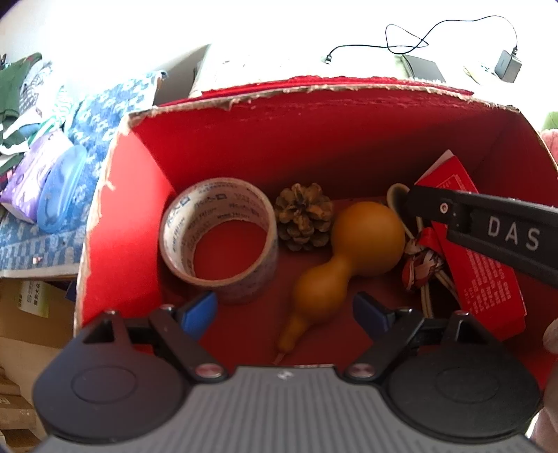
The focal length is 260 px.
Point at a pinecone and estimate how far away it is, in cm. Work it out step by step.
Location: (303, 216)
Edge pixels: (299, 183), (311, 250)
Span in the image = sqrt((311 - 299)**2 + (250 - 183)**2) = 68 px
Actual span ~ 5.2 cm
Distance from the camera = focal length * actual span / span in the image = 260 * 5.2 / 68 = 19.9 cm
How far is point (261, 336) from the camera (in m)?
0.185
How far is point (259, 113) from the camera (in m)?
0.139
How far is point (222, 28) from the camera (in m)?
0.408
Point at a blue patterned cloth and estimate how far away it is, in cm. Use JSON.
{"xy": [105, 115], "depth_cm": 35.6}
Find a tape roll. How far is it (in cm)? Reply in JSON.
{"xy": [220, 237], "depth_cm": 22.4}
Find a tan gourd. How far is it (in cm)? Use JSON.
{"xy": [366, 237], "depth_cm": 17.0}
